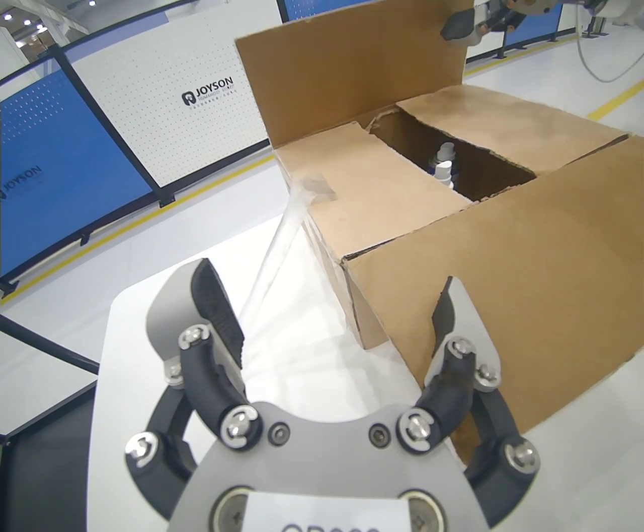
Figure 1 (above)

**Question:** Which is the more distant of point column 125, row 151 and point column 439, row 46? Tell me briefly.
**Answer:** That would be point column 125, row 151.

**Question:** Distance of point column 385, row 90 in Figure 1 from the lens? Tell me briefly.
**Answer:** I'd estimate 31.8 cm.

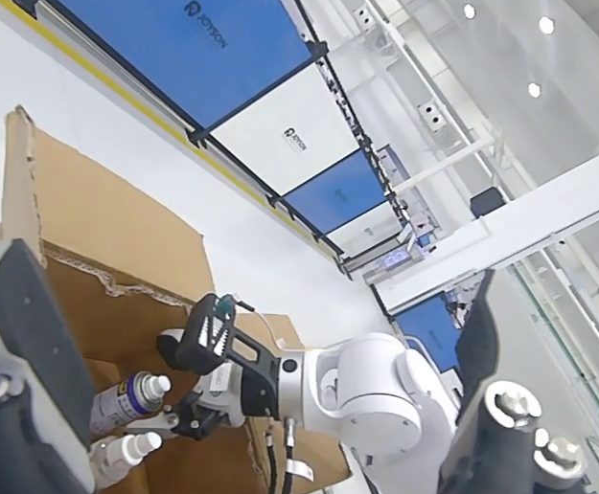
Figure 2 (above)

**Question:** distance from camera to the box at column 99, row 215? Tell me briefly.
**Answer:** The box at column 99, row 215 sits about 44.2 cm away.

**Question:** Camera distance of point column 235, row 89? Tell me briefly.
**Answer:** Somewhere near 305.5 cm.

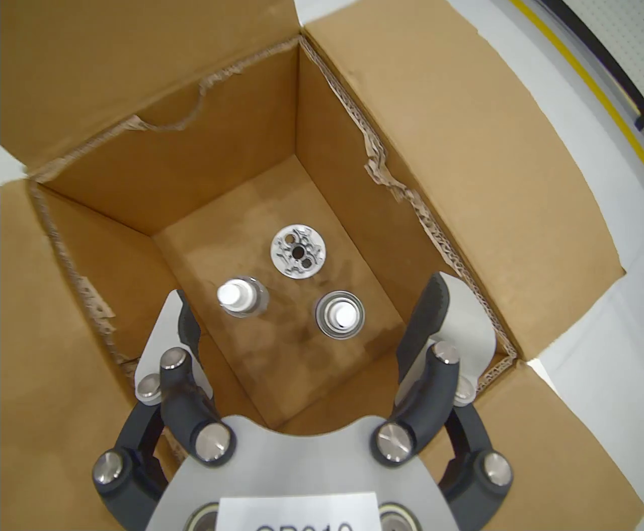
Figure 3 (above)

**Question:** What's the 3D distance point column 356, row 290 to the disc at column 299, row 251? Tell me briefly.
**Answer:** roughly 10.1 cm

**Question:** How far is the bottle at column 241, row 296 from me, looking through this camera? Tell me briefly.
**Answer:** The depth is 19.1 cm.

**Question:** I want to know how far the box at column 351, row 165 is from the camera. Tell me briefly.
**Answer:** It's about 21.9 cm away.

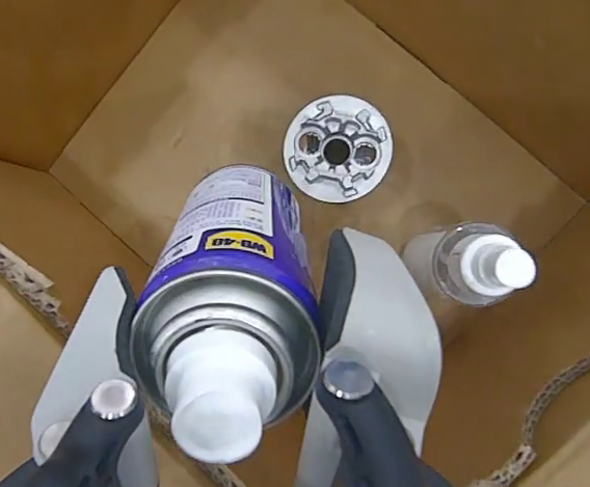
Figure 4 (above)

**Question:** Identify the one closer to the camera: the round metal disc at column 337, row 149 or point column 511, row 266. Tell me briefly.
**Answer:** Point column 511, row 266 is the nearer one.

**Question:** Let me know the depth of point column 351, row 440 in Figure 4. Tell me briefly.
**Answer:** Close to 8.1 cm.

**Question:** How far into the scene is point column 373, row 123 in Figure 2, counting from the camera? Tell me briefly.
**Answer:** 720.3 cm from the camera.

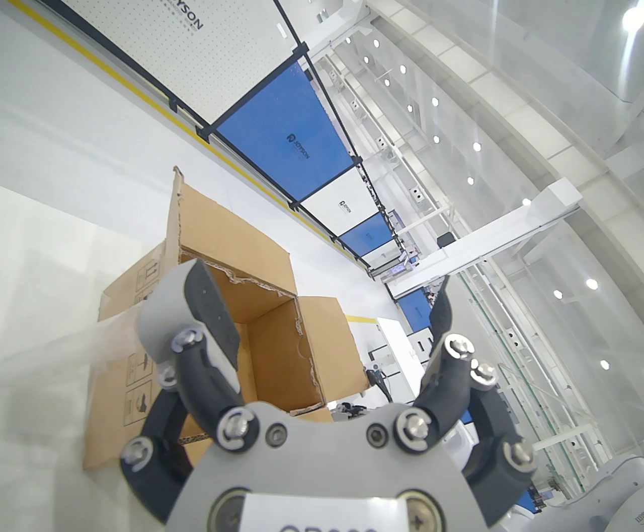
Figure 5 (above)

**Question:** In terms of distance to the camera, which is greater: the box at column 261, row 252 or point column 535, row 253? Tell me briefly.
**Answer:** Point column 535, row 253 is deeper.

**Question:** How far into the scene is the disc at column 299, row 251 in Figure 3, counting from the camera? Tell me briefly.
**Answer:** About 26.9 cm.

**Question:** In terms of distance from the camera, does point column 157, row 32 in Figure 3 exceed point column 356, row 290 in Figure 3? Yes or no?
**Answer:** no

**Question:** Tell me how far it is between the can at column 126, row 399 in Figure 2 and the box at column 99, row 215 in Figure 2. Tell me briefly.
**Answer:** Straight line: 19.2 cm.

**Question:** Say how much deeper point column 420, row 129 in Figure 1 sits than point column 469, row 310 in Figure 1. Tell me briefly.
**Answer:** 24.5 cm, approximately.

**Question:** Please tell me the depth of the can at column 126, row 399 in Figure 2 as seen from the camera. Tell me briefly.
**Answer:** Close to 45.4 cm.

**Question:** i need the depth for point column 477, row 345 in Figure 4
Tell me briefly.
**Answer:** Estimated at 29.8 cm.

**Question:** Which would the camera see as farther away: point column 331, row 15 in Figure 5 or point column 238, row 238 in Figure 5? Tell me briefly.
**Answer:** Point column 331, row 15 in Figure 5.

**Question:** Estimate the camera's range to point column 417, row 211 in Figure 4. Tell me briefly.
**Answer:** I'd estimate 33.4 cm.

